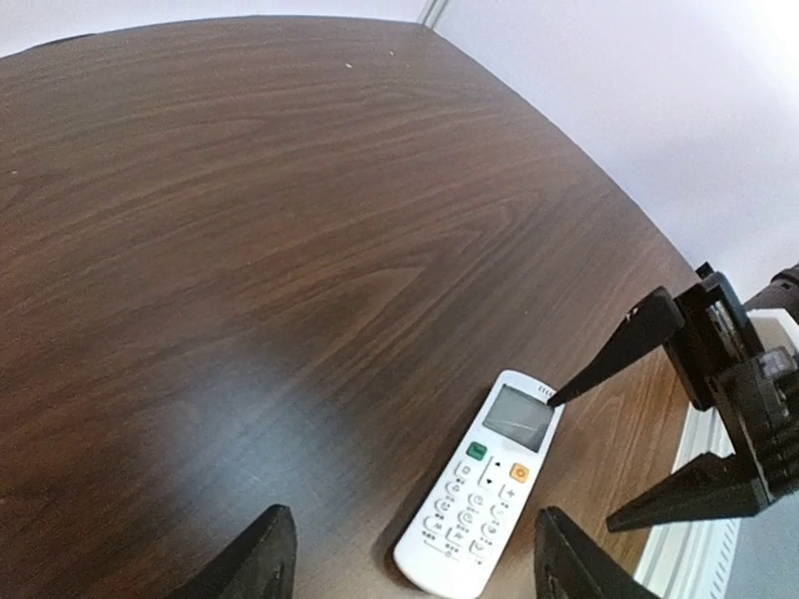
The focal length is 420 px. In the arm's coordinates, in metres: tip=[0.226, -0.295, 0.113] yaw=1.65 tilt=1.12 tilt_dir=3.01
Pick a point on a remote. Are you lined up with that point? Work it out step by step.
Remote: pixel (447, 552)
Where the gripper would land if it went straight down: (320, 552)
Error right in the picture ≈ 0.055 m
Error up in the picture ≈ 0.003 m
Picture right, in the arm's axes = (cos(yaw), sin(yaw)) = (cos(1.65), sin(1.65)) = (-0.079, 0.997)
Picture up, in the arm's axes = (-sin(yaw), cos(yaw)) = (-0.997, -0.079)
Move = error right × picture right + error up × picture up = 0.055 × (-0.079, 0.997) + 0.003 × (-0.997, -0.079) = (-0.007, 0.055) m
Target = tip + move = (0.226, -0.295) + (-0.007, 0.055) = (0.219, -0.240) m
Distance to move = √((-0.007)² + 0.055²) = 0.055 m
Lined up (within 0.02 m)? 0.055 ≥ 0.02, so no
